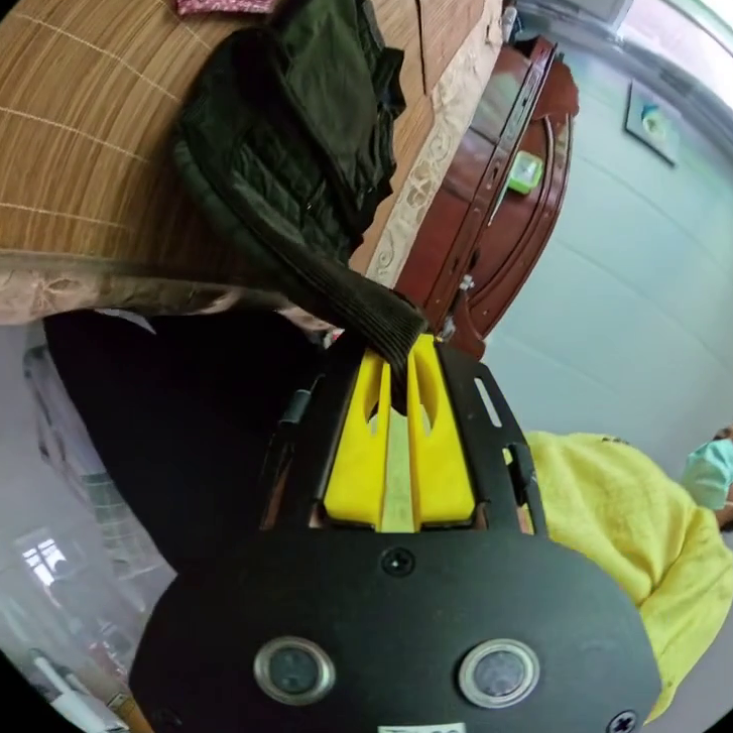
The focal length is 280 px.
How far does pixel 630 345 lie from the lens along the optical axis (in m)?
1.010

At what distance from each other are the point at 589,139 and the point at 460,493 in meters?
1.823

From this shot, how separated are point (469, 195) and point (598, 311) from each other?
2.722ft

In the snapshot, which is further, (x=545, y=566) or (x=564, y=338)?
(x=564, y=338)

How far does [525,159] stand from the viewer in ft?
2.944

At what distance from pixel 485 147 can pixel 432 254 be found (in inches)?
20.54

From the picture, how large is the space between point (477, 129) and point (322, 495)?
4.282 feet

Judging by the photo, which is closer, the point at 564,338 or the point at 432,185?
the point at 432,185

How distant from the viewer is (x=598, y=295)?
40.45 inches

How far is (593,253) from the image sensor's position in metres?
0.997

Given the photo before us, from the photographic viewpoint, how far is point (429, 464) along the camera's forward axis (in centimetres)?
7.2

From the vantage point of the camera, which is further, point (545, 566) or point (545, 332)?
point (545, 332)

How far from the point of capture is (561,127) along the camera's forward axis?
2.837ft

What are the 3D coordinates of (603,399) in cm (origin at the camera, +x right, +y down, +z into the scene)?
(116.6, 19.5, 109.8)

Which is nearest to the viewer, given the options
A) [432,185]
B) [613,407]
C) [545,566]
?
[545,566]

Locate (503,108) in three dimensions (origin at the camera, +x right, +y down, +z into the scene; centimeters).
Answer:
(55.7, -109.2, 79.1)

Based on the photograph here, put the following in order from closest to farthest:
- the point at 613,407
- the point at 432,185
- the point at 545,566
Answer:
1. the point at 545,566
2. the point at 432,185
3. the point at 613,407

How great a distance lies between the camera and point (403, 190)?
0.780 m

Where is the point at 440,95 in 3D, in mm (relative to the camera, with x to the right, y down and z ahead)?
(203, -828, 598)

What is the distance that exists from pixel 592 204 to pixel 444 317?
38.94 inches

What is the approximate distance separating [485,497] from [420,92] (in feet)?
2.793

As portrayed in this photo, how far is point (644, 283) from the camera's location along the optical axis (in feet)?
3.051

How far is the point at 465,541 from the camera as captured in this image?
50mm
